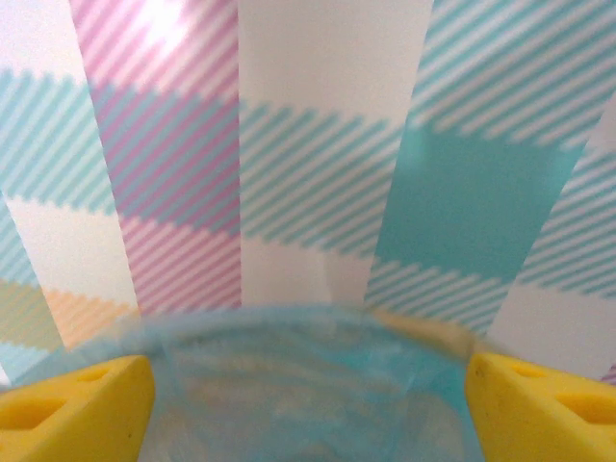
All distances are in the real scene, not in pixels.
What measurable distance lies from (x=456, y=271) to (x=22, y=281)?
1.119 feet

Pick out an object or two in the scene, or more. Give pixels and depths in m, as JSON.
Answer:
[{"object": "plaid wall", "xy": [318, 144], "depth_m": 0.206}]

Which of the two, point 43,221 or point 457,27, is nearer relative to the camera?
point 457,27

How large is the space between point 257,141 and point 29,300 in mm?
267

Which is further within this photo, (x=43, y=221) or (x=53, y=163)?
(x=43, y=221)

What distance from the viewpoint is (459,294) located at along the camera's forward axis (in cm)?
24.5

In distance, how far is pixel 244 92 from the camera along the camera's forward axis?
0.645ft

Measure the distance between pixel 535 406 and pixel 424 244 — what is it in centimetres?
16.7

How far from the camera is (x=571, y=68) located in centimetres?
16.6

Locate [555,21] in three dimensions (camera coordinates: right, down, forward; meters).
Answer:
(0.106, -0.089, 0.158)

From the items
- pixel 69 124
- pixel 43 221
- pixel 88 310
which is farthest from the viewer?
pixel 88 310

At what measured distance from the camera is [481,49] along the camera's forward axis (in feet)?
0.552

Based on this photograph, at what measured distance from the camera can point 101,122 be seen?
0.220 m

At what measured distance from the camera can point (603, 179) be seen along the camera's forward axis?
190mm

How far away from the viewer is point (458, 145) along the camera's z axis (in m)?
0.193

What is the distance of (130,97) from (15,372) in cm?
35.7

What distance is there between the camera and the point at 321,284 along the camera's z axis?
0.852 ft

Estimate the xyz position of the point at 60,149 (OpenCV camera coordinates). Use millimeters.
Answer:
(-153, -52, 235)
